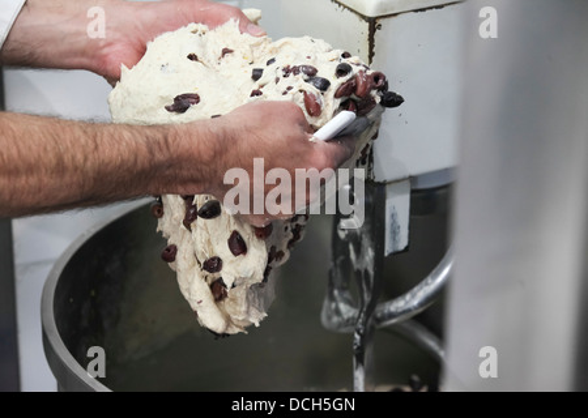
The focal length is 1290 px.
Out of the lump of dough located at (218, 89) and point (516, 256), the one further from the camera is the lump of dough located at (218, 89).
The estimated depth of point (132, 298) from the camera is 115 centimeters.
Judging by eye, point (109, 143) is 78 centimeters from the camera.
The real-world distance between point (132, 298) and the lump of dough located at (218, 89) is approximately 34 centimeters.
The direct distance between point (109, 143) and point (516, 256) works out to 31 centimeters.
The estimated depth of point (546, 131) from the camera is 55 centimeters.
